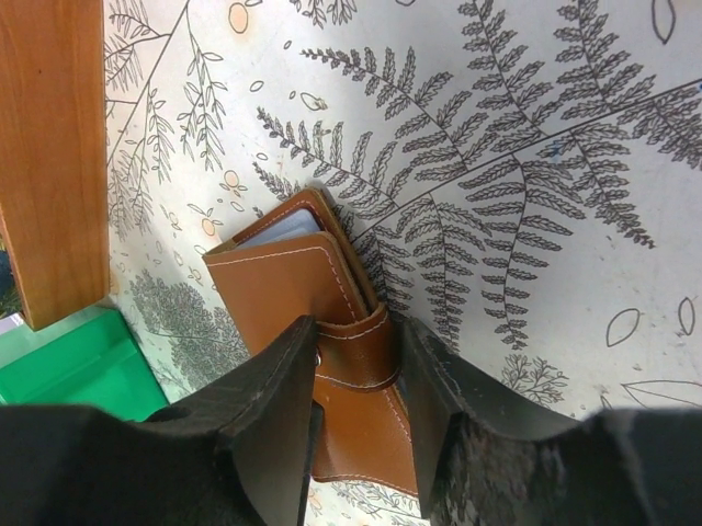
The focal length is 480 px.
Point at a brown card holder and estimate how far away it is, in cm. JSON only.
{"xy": [297, 276], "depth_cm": 15.1}
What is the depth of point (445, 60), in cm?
10.6
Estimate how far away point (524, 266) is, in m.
0.117
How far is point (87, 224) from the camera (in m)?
0.250
